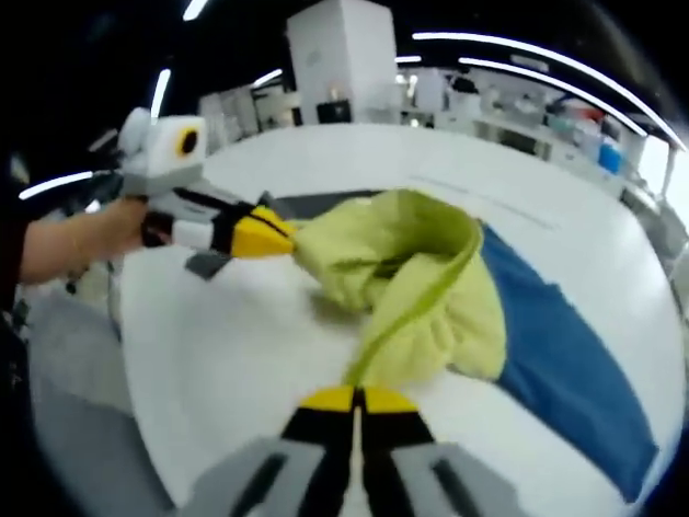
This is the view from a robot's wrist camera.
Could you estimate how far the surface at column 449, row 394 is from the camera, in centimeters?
13.0 centimeters.
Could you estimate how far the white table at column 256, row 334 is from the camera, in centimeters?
19.3 centimeters.
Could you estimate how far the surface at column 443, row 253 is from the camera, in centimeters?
17.3 centimeters.
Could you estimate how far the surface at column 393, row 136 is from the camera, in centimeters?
76.5 centimeters.
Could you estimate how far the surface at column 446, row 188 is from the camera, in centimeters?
37.3 centimeters.
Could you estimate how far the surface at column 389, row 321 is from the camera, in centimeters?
15.0 centimeters.
